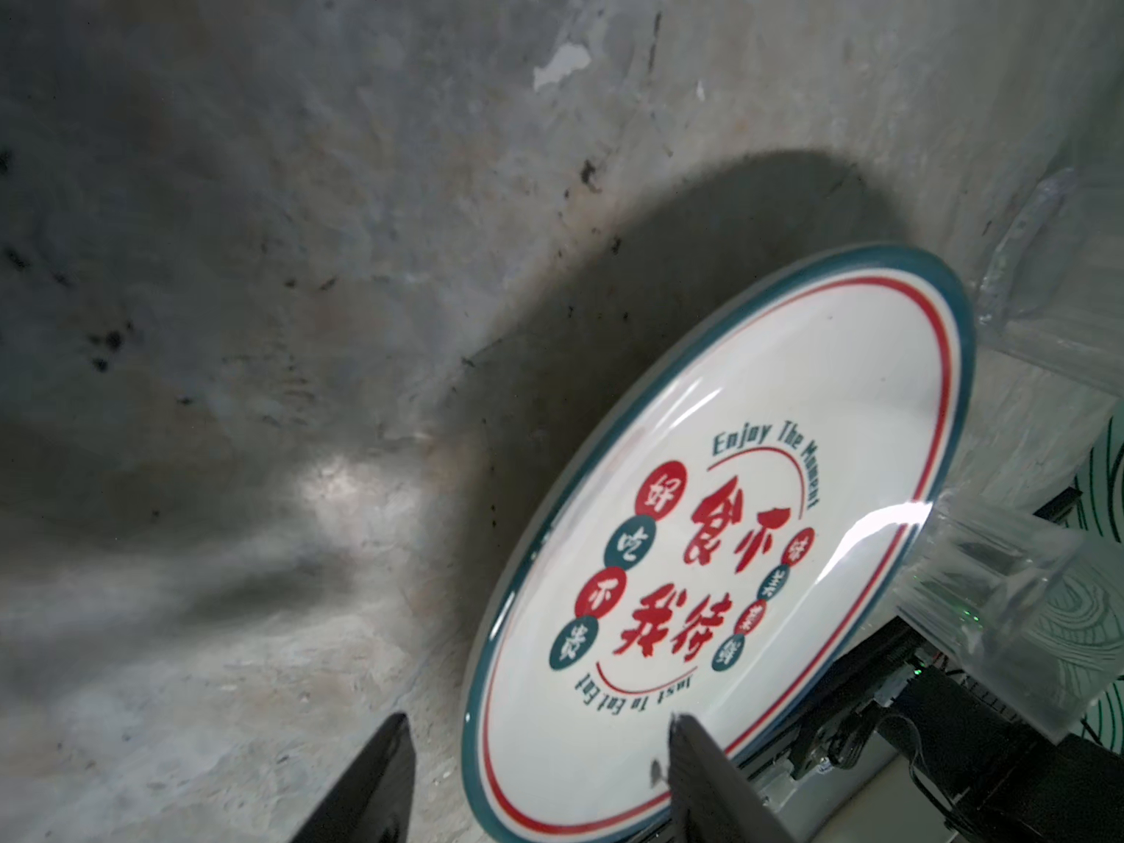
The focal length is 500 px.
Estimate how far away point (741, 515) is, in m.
0.162
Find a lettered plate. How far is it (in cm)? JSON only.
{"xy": [719, 535], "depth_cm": 16.0}
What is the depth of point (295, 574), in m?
0.098
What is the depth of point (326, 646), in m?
0.109
